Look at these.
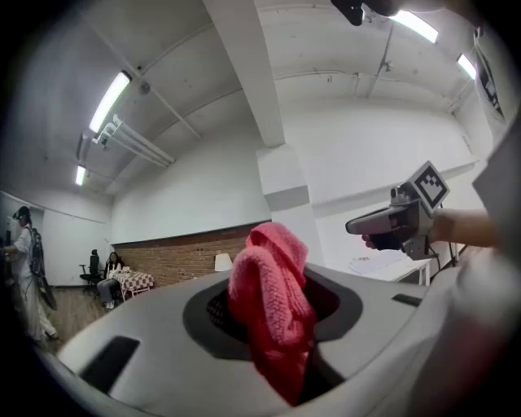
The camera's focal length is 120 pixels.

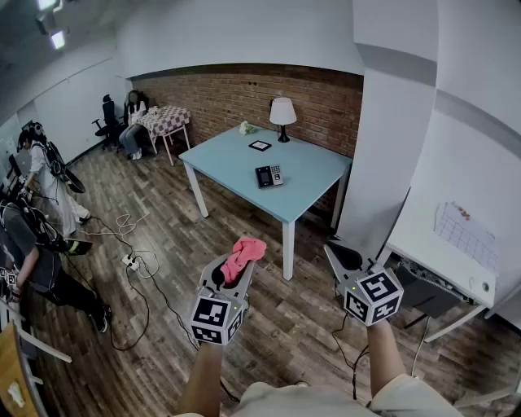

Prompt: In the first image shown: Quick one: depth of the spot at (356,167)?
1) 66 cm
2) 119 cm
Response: 2

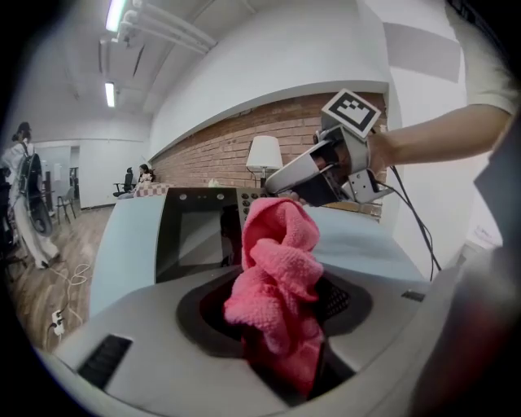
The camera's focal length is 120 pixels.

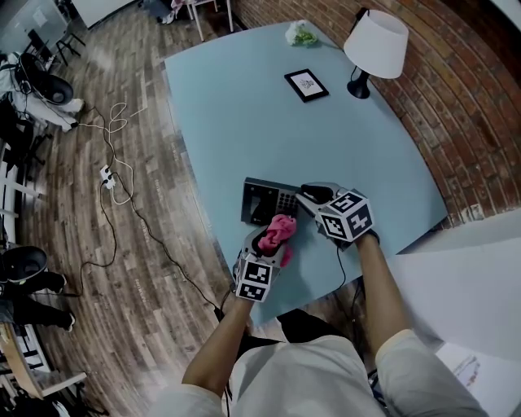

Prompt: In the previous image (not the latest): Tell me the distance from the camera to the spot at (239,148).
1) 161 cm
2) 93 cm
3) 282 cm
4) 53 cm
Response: 2

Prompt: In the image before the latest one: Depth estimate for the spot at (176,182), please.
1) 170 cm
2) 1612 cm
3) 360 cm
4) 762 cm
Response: 1

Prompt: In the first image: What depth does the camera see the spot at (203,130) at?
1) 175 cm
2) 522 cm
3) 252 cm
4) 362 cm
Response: 1

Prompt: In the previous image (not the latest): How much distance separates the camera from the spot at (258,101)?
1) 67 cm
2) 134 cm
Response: 1

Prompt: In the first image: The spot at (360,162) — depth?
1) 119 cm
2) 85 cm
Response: 1

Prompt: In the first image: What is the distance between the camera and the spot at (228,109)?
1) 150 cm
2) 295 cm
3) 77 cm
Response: 1

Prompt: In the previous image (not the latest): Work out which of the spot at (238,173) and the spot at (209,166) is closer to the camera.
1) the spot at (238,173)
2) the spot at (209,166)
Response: 1

